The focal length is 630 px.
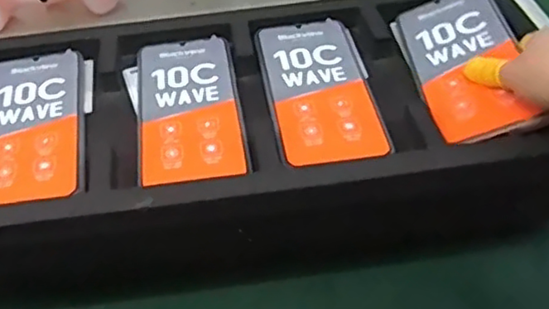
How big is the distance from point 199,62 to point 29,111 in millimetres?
144

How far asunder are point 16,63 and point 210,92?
17.7cm

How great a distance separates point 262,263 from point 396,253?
0.104 m

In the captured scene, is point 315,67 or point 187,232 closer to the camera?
point 187,232

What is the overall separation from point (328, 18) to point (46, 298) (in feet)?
1.094

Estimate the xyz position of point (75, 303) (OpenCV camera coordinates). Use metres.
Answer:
(-0.155, 0.116, 0.487)

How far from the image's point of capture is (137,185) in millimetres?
422

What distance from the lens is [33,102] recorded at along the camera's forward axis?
49.2 centimetres

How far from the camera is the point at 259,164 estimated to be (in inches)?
17.04

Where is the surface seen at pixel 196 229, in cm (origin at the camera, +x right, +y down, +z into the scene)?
(-5.4, 5.1, 43.3)

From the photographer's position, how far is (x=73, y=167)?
0.443 metres

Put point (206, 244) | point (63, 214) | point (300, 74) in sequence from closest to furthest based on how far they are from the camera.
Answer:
point (63, 214) → point (206, 244) → point (300, 74)

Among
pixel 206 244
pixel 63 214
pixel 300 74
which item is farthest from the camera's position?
pixel 300 74

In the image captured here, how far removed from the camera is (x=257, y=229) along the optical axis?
44.2 cm

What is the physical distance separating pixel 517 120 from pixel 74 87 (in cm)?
33.8

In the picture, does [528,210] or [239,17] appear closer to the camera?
[528,210]

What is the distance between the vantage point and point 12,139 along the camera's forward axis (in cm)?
46.3

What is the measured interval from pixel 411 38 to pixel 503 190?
0.154 m

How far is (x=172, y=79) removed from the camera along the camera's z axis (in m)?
0.510

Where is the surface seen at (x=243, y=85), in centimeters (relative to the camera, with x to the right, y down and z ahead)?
(-2.5, -5.7, 51.4)

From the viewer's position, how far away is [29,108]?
0.488 m

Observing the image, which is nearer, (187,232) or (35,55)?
(187,232)

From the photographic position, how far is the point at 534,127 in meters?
0.435
